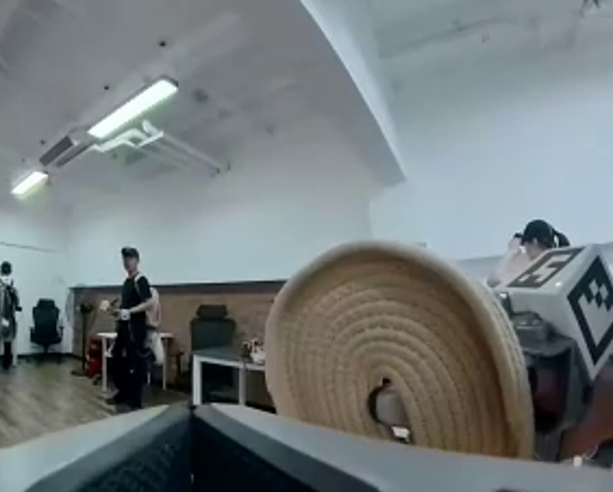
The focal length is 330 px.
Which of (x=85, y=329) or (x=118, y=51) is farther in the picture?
(x=85, y=329)

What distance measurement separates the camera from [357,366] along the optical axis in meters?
0.200

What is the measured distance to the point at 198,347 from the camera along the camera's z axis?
3.246 meters

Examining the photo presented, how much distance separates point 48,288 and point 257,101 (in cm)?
498.3

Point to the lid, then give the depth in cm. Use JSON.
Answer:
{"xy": [398, 342], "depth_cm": 18.7}

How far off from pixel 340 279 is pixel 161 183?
4545mm

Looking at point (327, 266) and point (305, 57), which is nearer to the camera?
point (327, 266)

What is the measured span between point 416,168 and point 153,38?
253.3cm

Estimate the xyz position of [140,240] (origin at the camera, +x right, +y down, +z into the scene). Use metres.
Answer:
(-2.321, -0.082, 4.233)

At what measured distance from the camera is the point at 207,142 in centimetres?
380.9

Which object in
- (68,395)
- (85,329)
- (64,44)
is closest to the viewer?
(64,44)

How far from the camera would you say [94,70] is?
8.194 feet

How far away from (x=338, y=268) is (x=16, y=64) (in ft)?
12.339

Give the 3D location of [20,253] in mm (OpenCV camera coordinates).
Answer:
(-4921, 138, 4280)

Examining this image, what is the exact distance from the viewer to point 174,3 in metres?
2.057

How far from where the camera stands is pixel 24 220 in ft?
14.401

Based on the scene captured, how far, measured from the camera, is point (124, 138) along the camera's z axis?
2.732 metres

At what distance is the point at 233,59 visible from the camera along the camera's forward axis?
2.663m
